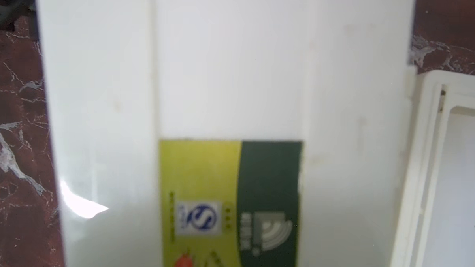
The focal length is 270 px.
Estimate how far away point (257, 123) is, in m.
0.055
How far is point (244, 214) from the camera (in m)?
0.058
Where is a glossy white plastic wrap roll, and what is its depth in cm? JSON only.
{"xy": [474, 153], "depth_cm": 17.2}
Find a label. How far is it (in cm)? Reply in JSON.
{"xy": [229, 182], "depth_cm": 5.7}
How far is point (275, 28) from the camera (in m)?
0.053
